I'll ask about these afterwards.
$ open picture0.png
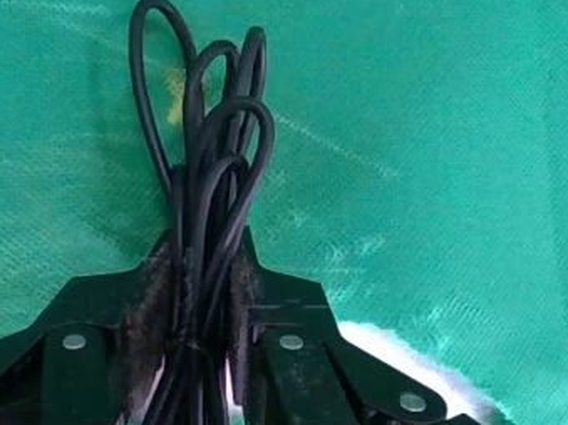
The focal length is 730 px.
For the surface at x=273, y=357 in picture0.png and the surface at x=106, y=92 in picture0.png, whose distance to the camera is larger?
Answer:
The surface at x=106, y=92 in picture0.png.
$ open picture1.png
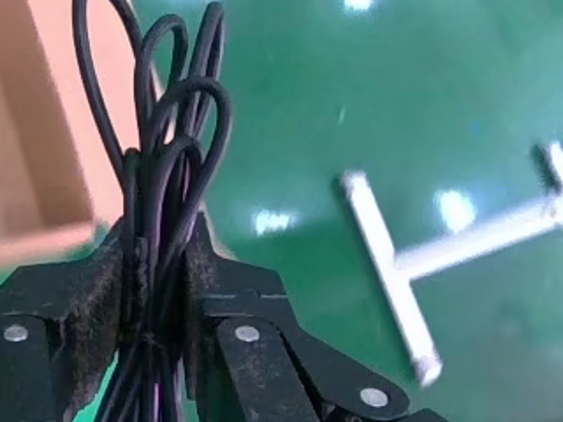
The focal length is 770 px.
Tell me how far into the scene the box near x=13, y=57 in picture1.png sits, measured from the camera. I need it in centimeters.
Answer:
Roughly 46.3 cm.
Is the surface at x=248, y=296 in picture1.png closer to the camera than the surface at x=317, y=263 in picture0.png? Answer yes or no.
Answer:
Yes.
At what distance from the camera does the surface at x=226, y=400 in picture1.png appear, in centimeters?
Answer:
Roughly 10.3 cm.
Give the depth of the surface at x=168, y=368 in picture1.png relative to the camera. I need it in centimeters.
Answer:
Roughly 13.9 cm.
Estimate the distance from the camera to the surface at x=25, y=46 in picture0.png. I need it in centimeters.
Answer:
Roughly 15.9 cm.
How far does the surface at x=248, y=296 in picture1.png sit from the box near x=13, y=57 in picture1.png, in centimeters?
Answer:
Roughly 39.1 cm.
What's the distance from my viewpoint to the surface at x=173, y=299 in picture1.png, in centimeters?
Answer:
Roughly 14.1 cm.
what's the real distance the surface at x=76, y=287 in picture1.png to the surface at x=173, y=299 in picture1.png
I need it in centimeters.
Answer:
Roughly 2.4 cm.
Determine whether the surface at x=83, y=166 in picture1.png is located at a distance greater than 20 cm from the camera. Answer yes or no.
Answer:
Yes.
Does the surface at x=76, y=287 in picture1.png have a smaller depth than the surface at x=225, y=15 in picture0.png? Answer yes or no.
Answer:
Yes.
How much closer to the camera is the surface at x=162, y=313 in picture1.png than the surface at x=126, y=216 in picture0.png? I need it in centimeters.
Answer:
2.5 cm.
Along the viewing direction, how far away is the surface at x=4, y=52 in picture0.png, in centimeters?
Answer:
Roughly 15.7 cm.
